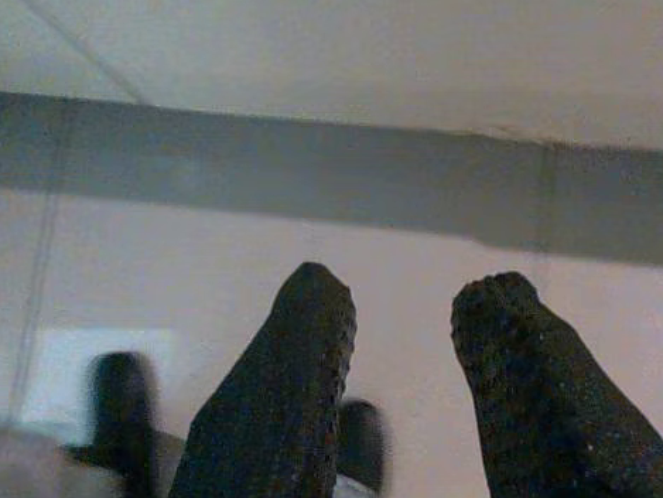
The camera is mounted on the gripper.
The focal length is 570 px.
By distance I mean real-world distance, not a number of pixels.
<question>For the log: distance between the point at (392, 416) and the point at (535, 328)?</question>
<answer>54.0 cm</answer>
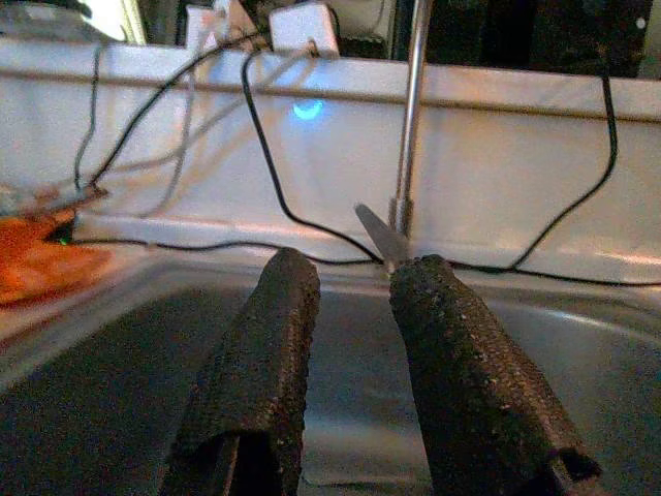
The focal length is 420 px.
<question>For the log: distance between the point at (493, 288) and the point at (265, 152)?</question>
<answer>27.8 cm</answer>
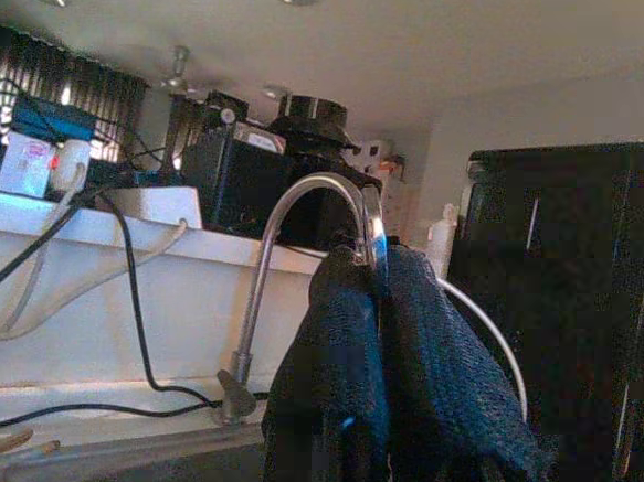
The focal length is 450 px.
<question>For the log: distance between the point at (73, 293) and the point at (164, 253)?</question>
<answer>10.6 cm</answer>
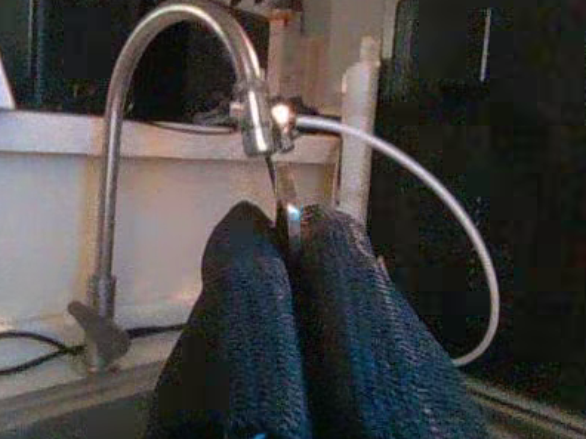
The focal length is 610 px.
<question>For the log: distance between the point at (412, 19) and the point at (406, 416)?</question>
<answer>65.1 cm</answer>
